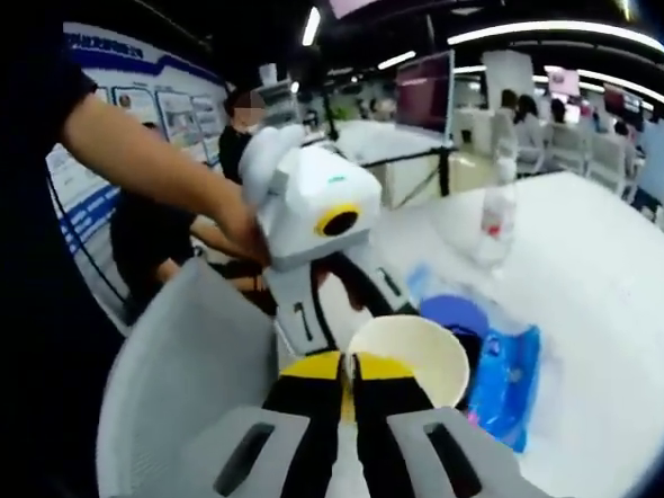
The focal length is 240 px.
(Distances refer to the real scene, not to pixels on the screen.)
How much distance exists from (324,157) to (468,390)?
23.9 centimetres

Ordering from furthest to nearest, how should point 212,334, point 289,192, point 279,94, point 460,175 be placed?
1. point 279,94
2. point 460,175
3. point 212,334
4. point 289,192

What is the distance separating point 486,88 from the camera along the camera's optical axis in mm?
3187

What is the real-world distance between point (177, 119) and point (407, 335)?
3.17m

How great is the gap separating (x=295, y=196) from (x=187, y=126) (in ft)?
10.82

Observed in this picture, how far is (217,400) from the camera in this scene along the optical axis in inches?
7.80

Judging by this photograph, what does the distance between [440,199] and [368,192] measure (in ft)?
1.77

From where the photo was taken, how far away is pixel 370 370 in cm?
9.6

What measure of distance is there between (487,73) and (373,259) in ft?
17.79

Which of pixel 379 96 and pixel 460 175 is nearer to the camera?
pixel 460 175

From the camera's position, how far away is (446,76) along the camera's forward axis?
1.349 ft

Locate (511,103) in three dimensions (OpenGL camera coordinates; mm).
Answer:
(1881, 1556, -1621)

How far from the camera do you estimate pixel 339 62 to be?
3.88 meters

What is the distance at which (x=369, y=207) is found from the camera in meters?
0.13

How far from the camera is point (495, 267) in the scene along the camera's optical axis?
33.3 cm

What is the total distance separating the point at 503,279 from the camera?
31.1cm

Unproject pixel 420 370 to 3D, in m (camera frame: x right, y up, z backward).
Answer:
(0.050, -0.070, -0.117)

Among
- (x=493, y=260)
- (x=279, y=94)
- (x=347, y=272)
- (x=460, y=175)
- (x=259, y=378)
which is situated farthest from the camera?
(x=279, y=94)

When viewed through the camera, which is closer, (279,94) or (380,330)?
(380,330)

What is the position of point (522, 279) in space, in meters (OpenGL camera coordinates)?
(0.311, -0.052, -0.296)

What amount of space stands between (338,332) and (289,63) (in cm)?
510.4

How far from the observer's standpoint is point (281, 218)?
0.417 ft

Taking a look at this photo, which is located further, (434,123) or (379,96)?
(379,96)
